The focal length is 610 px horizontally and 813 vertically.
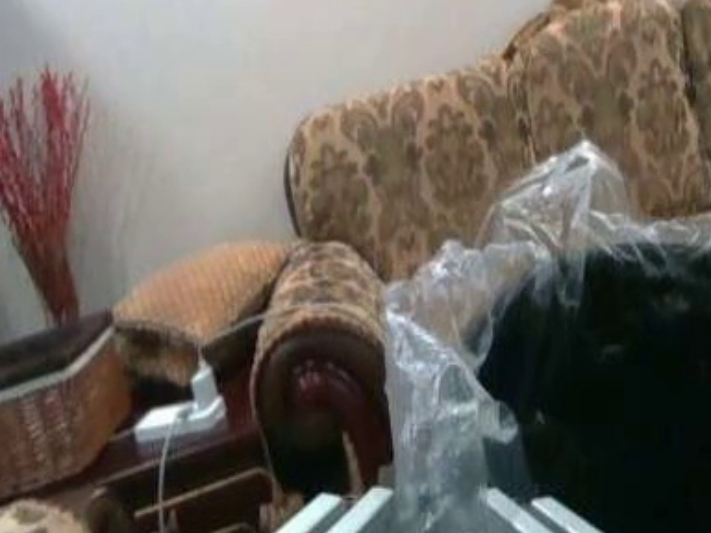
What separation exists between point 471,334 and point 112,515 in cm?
89.0

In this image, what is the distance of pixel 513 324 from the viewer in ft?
0.878

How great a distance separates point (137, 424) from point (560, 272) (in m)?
1.483

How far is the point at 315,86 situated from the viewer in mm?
2121

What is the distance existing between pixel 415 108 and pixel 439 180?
0.185m

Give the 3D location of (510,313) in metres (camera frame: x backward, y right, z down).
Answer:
(-0.266, 0.070, 0.016)

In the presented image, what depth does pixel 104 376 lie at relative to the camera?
1.568 meters

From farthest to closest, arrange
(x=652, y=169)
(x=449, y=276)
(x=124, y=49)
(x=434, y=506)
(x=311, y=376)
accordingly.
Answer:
(x=124, y=49)
(x=652, y=169)
(x=311, y=376)
(x=449, y=276)
(x=434, y=506)

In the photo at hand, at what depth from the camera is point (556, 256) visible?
281 millimetres

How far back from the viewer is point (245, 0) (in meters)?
2.073

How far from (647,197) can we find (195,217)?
4.970 feet

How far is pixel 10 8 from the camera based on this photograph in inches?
80.63

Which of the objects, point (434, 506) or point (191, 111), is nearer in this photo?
point (434, 506)

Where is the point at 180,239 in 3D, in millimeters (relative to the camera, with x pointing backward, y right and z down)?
(-2174, -617, -72)

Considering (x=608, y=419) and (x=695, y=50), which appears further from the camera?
(x=695, y=50)

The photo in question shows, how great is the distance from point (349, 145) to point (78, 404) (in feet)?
2.998

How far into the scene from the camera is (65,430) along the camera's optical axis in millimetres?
1429

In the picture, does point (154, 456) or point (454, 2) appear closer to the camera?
point (154, 456)

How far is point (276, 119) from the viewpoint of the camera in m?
2.132

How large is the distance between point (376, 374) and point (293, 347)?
0.186 m

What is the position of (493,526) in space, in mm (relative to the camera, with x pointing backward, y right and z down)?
(-183, 43, 60)

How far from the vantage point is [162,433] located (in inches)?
57.62

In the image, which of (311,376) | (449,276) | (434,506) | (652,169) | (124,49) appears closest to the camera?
(434,506)
